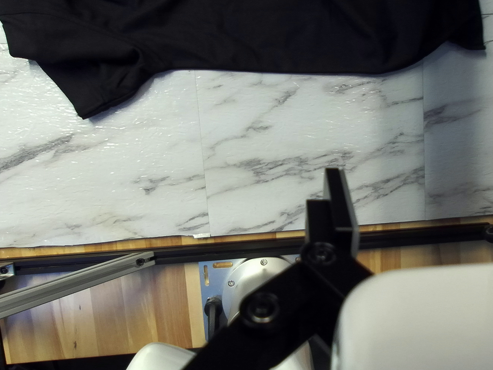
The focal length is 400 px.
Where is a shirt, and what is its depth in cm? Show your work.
Pixel: (275, 18)
Edges: (8, 42), (483, 42)
Size in the image = 483 - 8 = 475 px
True size ~ 61.1 cm
Distance = focal length * true size / size in the image = 400 * 61.1 / 475 = 51.5 cm
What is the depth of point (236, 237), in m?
0.562
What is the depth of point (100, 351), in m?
0.585
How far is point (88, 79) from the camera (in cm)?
51.3
